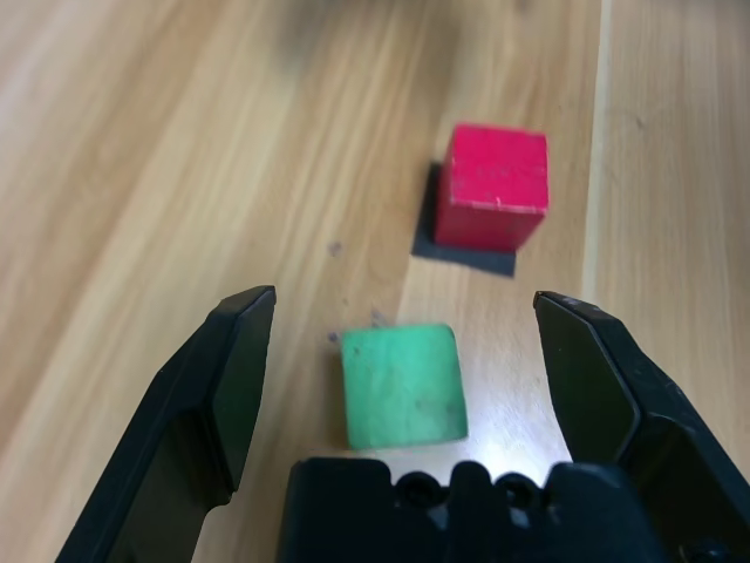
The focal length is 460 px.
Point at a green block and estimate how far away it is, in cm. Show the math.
Location: (402, 386)
Endpoints: (400, 328), (408, 445)
Apparent size = sqrt((408 - 400)^2 + (445 - 328)^2) = 117 px
Real size: about 3.9 cm
Distance = focal length * real size / apparent size = 460 * 3.9 / 117 = 15.3 cm
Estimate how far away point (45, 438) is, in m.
0.181
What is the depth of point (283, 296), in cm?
20.7
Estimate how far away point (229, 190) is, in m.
0.227
